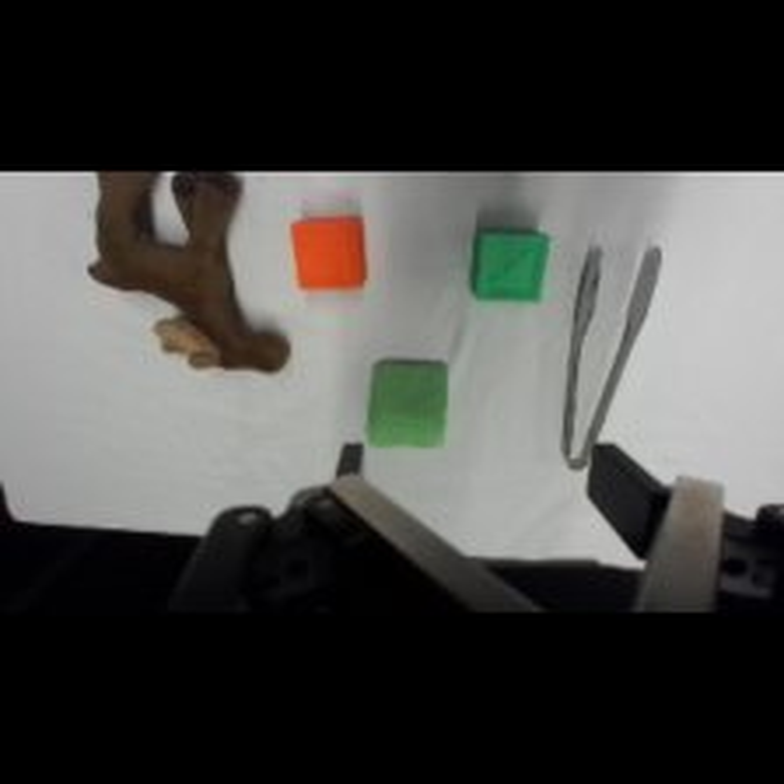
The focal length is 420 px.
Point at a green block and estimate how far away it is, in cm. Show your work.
Position in the image: (509, 264)
Edges: (474, 266), (544, 266)
Size in pixels = 544 - 474 = 70 px
Actual size ≈ 5.8 cm
Depth = focal length × actual size / size in pixels = 420 × 5.8 / 70 = 34.8 cm
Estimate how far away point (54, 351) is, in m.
0.462
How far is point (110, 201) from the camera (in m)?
0.372
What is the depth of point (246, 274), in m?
0.419
